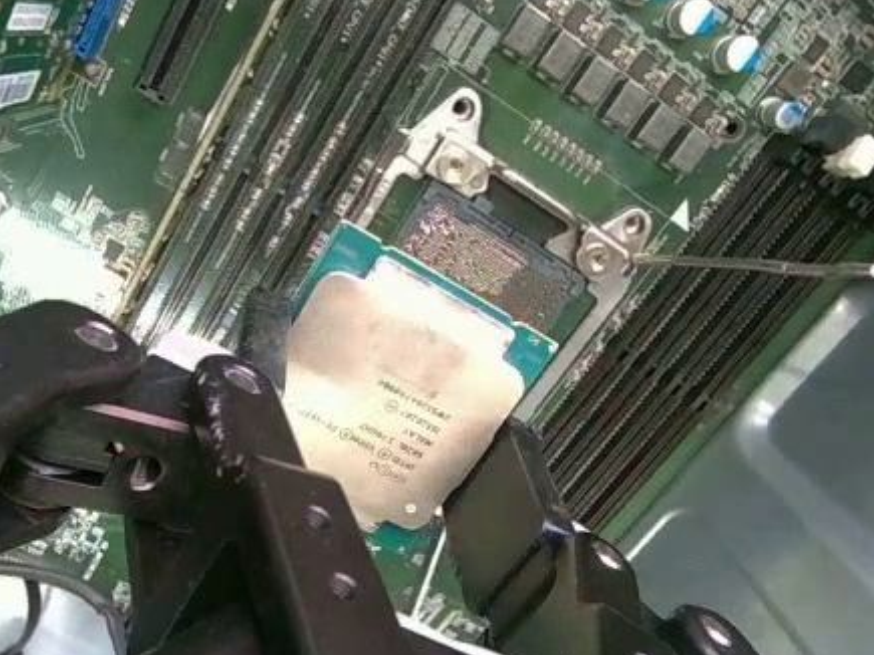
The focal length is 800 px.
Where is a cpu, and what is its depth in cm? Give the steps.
Position in the image: (418, 404)
Edge pixels: (292, 329), (483, 450)
Apparent size = √((483 − 292)² + (450 − 329)²) = 226 px
Real size ≈ 4.2 cm
Distance from the camera = focal length × real size ÷ apparent size = 800 × 4.2 ÷ 226 = 14.9 cm
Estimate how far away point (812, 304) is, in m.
0.23
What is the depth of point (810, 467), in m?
0.21
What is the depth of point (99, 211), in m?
0.21
